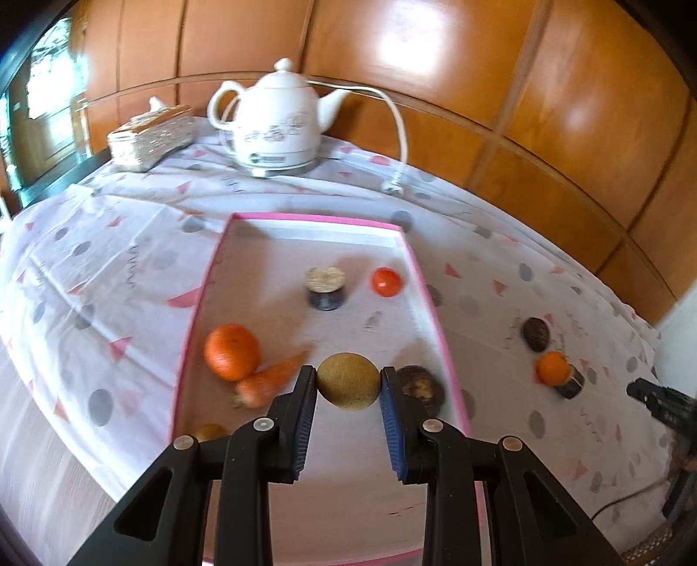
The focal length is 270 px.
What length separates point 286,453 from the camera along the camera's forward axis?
0.07 m

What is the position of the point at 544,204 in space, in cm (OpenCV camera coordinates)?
(39.0, -19.5, 39.4)

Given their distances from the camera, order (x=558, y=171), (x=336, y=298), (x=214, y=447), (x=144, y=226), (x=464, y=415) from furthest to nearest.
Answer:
1. (x=558, y=171)
2. (x=144, y=226)
3. (x=336, y=298)
4. (x=464, y=415)
5. (x=214, y=447)

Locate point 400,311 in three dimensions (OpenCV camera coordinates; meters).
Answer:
(0.050, 0.008, 0.248)

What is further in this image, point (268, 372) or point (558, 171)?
point (558, 171)

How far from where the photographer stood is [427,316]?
0.726 feet

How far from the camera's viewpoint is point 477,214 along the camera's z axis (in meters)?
0.42

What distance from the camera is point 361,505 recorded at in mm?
138

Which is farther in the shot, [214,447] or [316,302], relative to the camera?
[316,302]

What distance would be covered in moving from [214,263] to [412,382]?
187 millimetres

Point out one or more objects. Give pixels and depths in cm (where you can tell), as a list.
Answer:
- pink-rimmed tray [363,319]: 23.4 cm
- carrot [272,379]: 16.7 cm
- red tomato [386,282]: 24.3 cm
- dark brown fruit [421,385]: 17.2 cm
- tissue box [150,137]: 33.1 cm
- patterned tablecloth [87,261]

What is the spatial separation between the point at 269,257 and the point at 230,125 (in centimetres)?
28.9

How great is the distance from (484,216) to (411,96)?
0.26m

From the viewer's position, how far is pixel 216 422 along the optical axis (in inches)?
6.07

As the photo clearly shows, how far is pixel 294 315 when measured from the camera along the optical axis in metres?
0.22

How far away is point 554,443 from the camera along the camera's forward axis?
18.9 cm

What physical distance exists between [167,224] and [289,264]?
0.587ft

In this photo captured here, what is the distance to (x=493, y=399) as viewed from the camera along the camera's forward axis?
0.694 feet
